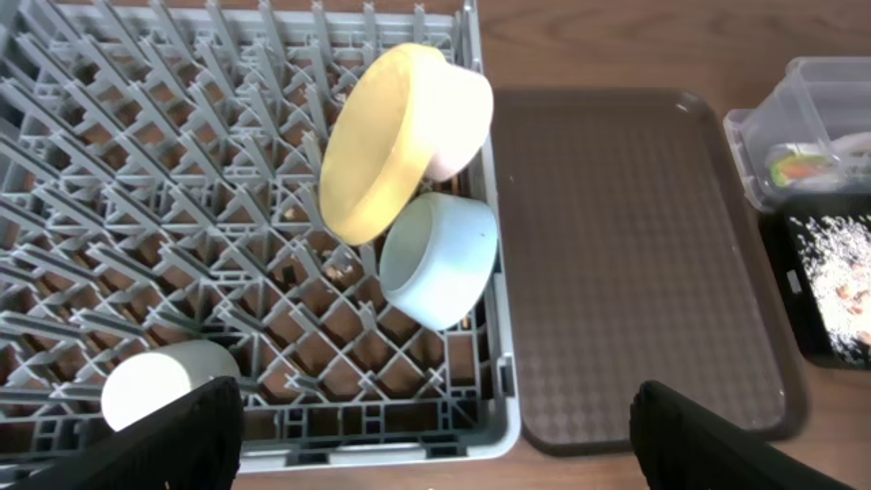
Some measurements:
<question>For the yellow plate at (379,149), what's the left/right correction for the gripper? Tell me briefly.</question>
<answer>Roughly 46 millimeters to the left for the yellow plate at (379,149).</answer>
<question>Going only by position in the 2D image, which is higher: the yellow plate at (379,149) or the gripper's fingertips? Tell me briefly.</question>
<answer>The yellow plate at (379,149) is higher in the 2D image.</answer>
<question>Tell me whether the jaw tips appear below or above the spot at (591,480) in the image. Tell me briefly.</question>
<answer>The jaw tips appear above the spot at (591,480) in the image.</answer>
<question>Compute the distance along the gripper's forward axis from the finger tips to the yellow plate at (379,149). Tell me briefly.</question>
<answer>267 millimeters along the approach axis.</answer>
